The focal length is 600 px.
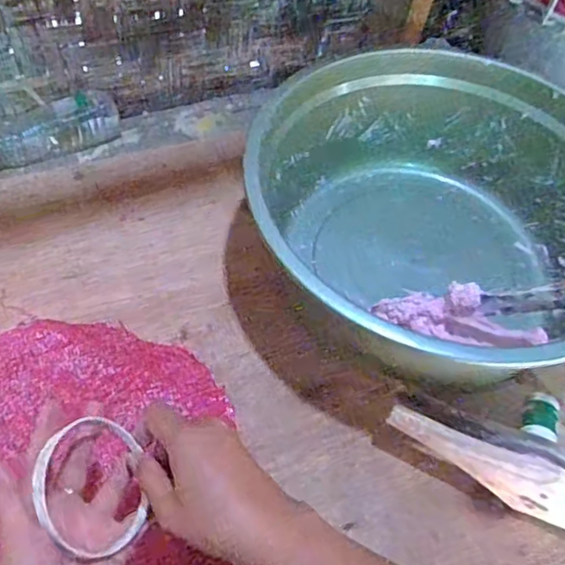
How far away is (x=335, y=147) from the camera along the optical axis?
772 mm

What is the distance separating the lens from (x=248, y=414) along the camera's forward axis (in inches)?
24.39

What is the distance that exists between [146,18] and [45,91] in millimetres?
187

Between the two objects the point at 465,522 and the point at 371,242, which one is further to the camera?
the point at 371,242

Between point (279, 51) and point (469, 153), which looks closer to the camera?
point (469, 153)

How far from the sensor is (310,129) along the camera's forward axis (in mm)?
724

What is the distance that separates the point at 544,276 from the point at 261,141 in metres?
0.395

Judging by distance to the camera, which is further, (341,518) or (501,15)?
(501,15)

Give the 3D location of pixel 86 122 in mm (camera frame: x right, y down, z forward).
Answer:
(-299, -245, 892)

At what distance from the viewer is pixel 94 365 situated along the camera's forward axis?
0.623m

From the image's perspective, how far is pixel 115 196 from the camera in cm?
75.4

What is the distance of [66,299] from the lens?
65.7cm

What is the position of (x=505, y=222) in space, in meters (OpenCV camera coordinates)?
(0.290, -0.081, 0.788)

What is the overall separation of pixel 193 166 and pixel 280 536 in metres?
0.531

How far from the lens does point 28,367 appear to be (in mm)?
611

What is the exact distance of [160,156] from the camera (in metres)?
0.796

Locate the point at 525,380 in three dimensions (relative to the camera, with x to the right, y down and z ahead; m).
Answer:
(0.259, 0.103, 0.655)

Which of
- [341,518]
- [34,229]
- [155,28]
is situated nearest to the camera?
[341,518]

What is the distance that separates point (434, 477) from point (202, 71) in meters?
0.709

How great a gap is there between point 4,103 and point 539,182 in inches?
29.71

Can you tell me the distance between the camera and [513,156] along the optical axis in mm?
761

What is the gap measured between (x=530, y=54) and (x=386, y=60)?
0.781 feet

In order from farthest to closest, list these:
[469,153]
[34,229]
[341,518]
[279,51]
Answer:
[279,51], [469,153], [34,229], [341,518]
